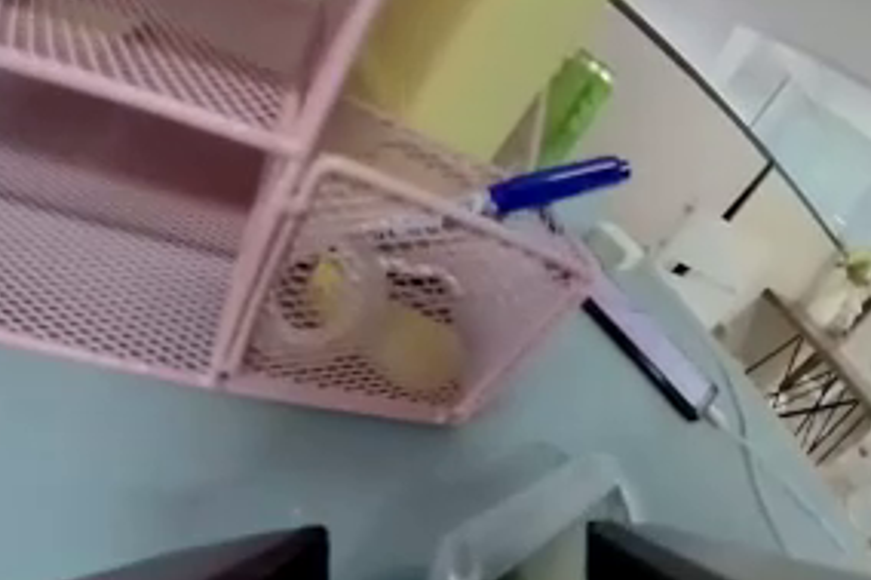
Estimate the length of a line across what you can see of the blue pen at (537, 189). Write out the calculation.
True size ≈ 5.3 cm
Endpoints: (485, 203), (631, 166)
Apparent size = √((631 − 485)² + (203 − 166)²) = 151 px
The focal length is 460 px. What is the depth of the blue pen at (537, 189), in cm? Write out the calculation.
Distance from the camera = focal length × true size ÷ apparent size = 460 × 5.3 ÷ 151 = 16.1 cm
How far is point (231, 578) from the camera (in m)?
0.06
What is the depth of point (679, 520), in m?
0.20
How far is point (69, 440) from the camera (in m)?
0.10
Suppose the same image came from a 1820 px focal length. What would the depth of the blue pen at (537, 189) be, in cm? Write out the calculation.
Distance from the camera = focal length × true size ÷ apparent size = 1820 × 5.3 ÷ 151 = 63.9 cm
